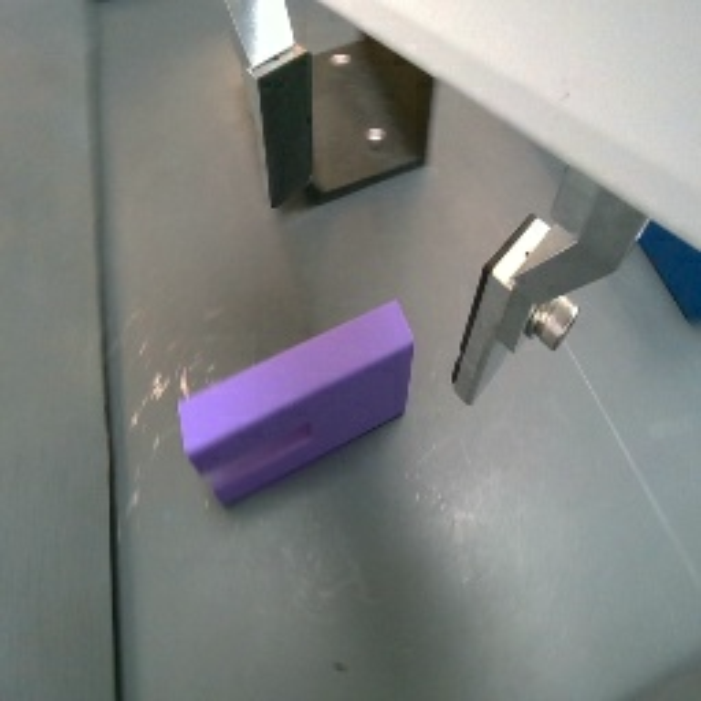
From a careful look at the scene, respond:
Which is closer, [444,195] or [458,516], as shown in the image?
[458,516]

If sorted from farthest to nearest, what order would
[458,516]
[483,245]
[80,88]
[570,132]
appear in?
[80,88]
[483,245]
[458,516]
[570,132]

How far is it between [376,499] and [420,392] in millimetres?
51

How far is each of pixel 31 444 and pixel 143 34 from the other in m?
0.318

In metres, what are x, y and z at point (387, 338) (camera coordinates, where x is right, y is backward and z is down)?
(0.019, -0.185, -0.005)

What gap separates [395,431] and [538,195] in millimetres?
164

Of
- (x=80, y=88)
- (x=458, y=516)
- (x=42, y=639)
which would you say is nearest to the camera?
(x=42, y=639)

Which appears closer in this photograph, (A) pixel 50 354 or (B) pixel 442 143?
(A) pixel 50 354

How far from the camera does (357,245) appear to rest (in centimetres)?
27.6

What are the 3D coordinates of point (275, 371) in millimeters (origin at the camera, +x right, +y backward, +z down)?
(-28, -181, 6)

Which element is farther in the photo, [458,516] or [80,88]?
[80,88]

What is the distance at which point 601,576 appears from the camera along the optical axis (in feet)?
0.630

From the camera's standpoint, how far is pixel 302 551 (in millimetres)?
202

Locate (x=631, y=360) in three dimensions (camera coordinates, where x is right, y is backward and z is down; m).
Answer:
(0.160, -0.235, 0.003)

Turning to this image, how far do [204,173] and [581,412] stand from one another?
0.884 feet

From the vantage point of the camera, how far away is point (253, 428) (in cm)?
17.4

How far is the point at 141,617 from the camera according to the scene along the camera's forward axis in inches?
7.61

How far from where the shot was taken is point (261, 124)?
0.486 ft

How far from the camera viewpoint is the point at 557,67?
2.42 inches

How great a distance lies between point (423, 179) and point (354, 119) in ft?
0.208

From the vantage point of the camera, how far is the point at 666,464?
21.1 centimetres

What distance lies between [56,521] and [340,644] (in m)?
0.131

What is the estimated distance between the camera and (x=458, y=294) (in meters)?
0.257
